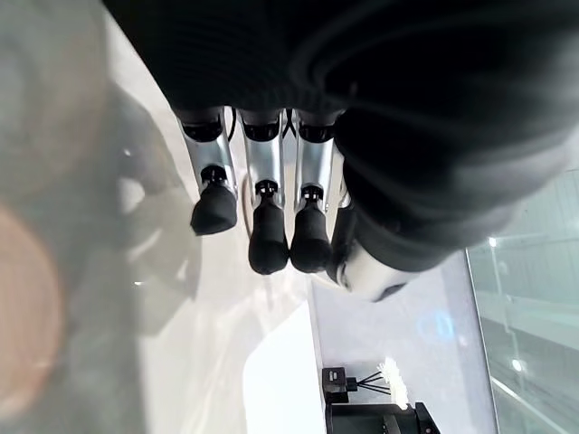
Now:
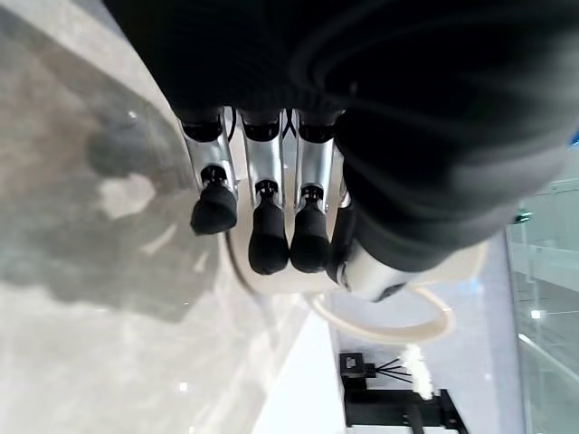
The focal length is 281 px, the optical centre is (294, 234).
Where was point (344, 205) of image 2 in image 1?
on the gripper
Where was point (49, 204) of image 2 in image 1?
[122, 130]
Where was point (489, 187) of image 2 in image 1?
on the gripper
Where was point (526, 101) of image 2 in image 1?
on the gripper
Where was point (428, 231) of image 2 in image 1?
on the gripper
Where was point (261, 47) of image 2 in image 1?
on the gripper
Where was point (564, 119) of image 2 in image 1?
on the gripper
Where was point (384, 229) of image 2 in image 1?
on the gripper
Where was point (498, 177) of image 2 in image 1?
on the gripper
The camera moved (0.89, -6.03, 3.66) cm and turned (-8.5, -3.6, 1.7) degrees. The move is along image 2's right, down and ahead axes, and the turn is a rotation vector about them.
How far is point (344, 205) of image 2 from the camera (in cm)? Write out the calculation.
In image 1: it moves with the camera, so can't triangulate
Estimated depth ≈ 13.5 cm
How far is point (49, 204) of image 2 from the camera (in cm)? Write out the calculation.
In image 1: (122, 130)
Lens distortion: small
With the camera's turn undone = (122, 130) rotated by (8.5, 3.6, -1.7) degrees = (131, 90)
Shift in y = 90 - 204 = -114 px
Pixels from centre = 90 - 234 = -144 px
Depth = (focal length · move down - pixels from centre · move ahead) / shift = (281 · (-6.03) - (-144) · 3.66) / (-114) = (-1694.43 - (-527.04)) / (-114) = -1167.39 / (-114) = 10.2 cm
